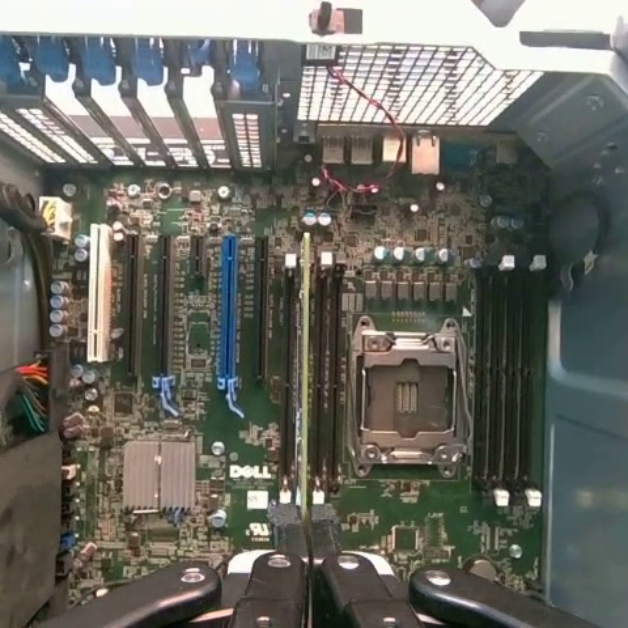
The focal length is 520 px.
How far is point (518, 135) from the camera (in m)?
0.310
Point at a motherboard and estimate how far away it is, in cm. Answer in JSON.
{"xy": [284, 339], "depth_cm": 33.5}
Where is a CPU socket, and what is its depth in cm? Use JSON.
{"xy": [406, 399], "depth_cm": 33.4}
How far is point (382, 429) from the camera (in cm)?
33.2
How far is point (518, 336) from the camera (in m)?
0.336
